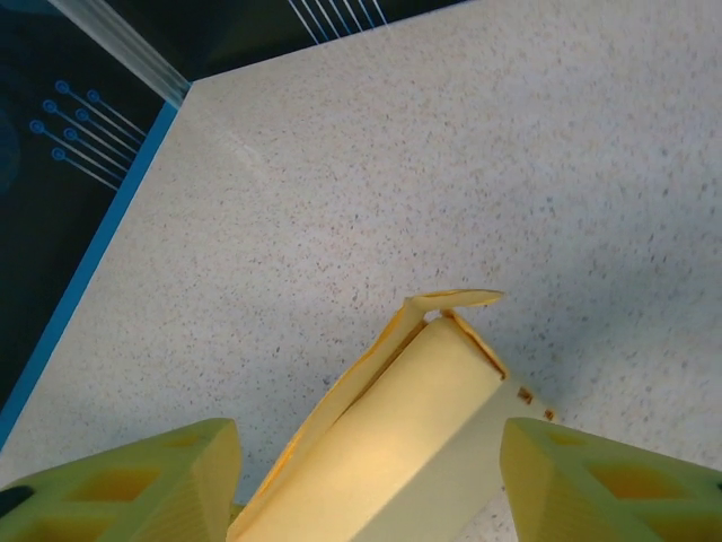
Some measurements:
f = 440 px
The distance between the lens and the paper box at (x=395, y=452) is 165 mm.
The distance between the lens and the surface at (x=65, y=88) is 661 mm.
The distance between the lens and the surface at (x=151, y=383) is 464 mm.
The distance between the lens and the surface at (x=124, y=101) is 733 mm.
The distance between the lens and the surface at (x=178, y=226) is 569 mm.
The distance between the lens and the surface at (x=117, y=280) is 589 mm.
